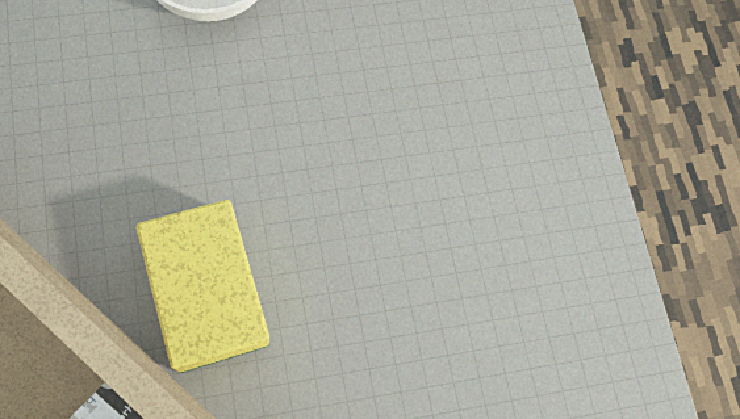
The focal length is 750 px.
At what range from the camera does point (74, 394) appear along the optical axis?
1.516ft

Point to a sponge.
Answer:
[203,286]

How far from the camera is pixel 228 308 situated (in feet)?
1.495

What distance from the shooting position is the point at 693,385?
1459 mm

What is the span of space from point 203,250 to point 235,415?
10.8cm

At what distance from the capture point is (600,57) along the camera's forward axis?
64.73 inches

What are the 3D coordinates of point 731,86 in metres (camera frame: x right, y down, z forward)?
(0.789, -0.271, 1.664)

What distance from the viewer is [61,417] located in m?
0.457

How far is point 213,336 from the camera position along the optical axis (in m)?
0.450

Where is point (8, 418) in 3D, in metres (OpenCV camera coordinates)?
(-0.223, 0.129, 0.453)

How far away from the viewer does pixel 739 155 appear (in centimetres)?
161.6

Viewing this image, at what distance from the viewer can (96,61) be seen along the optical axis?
53.0 cm
